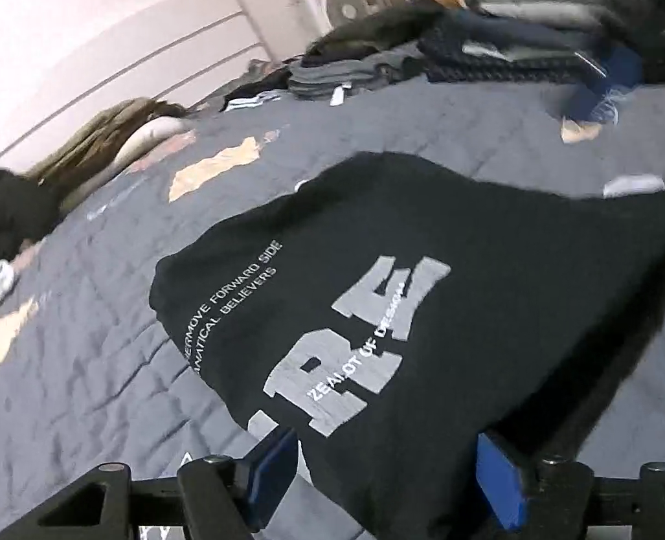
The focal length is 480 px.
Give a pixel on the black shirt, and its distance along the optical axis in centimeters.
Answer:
(406, 294), 27.1 centimeters

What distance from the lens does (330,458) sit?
208 mm

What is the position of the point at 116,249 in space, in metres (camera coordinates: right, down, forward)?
(-0.352, -0.039, 0.735)

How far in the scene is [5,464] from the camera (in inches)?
14.10

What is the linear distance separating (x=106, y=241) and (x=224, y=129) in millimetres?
487

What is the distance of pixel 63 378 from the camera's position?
44.2 centimetres

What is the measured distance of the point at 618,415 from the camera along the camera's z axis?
0.602 ft

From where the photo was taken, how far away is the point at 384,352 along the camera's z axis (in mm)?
246

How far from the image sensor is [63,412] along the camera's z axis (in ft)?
1.27

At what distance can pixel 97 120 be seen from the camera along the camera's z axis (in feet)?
4.45

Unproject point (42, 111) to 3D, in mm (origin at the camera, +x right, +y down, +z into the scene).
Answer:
(-1050, -589, 1444)

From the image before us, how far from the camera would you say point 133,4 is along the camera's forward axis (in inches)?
61.69

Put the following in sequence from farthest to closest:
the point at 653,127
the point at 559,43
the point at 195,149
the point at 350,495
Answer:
the point at 195,149
the point at 559,43
the point at 653,127
the point at 350,495

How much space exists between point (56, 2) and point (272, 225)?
1737 mm

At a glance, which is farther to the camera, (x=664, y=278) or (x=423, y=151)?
(x=423, y=151)

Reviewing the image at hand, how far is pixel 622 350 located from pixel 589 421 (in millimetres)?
47

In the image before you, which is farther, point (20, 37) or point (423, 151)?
point (20, 37)

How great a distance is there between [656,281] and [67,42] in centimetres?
191.4
